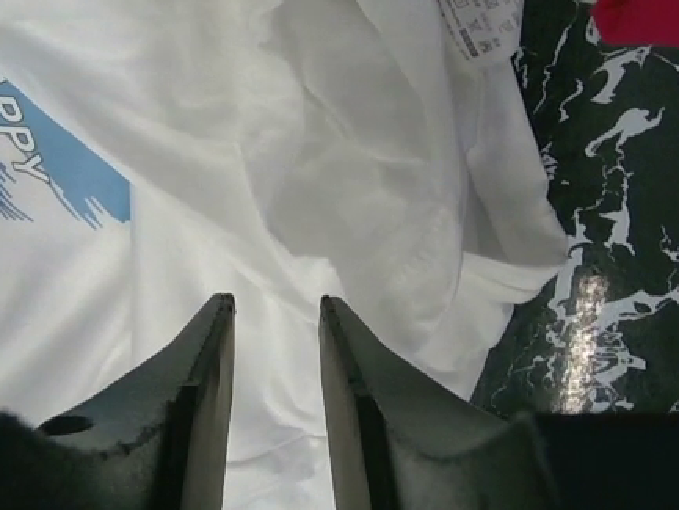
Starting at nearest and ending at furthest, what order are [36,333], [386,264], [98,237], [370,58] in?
[370,58] < [386,264] < [98,237] < [36,333]

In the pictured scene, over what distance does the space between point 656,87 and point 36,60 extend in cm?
17.6

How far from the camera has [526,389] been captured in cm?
27.0

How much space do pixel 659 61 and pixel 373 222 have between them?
94 millimetres

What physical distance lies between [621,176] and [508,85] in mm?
57

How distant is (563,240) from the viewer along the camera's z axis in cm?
20.4

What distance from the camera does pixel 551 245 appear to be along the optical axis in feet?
0.67

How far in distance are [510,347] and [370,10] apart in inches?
6.19

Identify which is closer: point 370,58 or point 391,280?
point 370,58

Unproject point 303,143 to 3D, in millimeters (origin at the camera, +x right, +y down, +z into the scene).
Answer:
(-10, -31, 169)

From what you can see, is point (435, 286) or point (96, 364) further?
point (96, 364)

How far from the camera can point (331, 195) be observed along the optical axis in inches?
7.06

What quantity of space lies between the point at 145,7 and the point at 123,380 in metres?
0.10

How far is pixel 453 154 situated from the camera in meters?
0.16

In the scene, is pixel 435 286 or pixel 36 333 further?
pixel 36 333

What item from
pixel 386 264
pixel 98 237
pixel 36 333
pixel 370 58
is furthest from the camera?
pixel 36 333

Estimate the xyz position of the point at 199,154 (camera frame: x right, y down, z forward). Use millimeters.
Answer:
(-40, -28, 170)

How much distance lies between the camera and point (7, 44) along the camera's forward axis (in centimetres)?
15.0

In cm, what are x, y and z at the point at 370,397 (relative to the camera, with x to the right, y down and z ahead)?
(0.4, 2.0, 8.7)

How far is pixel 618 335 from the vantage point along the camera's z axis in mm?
250

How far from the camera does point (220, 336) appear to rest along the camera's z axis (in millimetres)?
114

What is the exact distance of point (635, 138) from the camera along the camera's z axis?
0.646 feet
